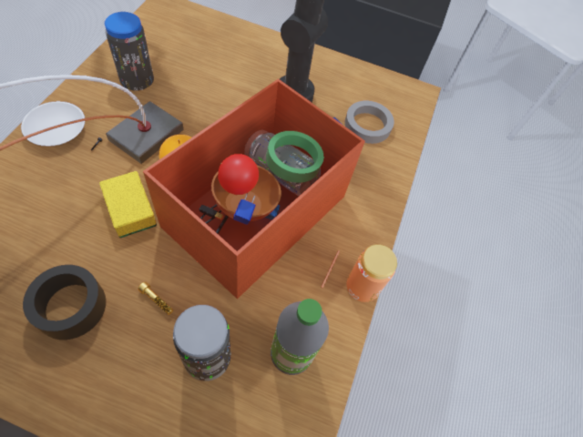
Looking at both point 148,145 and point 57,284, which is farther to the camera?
point 148,145

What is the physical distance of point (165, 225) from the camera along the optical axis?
0.76 metres

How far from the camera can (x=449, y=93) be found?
2.13 metres

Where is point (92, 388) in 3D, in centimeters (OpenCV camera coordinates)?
(-29.7, 25.4, 65.0)

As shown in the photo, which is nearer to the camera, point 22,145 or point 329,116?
point 329,116

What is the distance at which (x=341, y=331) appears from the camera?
2.406ft

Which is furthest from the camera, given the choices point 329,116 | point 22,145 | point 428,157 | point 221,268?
point 428,157

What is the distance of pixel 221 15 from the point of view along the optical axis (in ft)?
3.70

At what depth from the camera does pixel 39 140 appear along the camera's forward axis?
0.86 m

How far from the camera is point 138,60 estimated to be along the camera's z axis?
0.90 meters

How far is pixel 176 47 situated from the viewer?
104.9 centimetres

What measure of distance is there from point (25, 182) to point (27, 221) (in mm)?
88

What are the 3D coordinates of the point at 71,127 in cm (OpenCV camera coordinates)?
(-44.9, -18.5, 88.8)

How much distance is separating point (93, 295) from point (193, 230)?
18.6 centimetres

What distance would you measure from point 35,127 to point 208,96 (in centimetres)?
35.5

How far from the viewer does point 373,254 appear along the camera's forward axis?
0.69m

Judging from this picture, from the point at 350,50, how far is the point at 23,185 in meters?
1.50
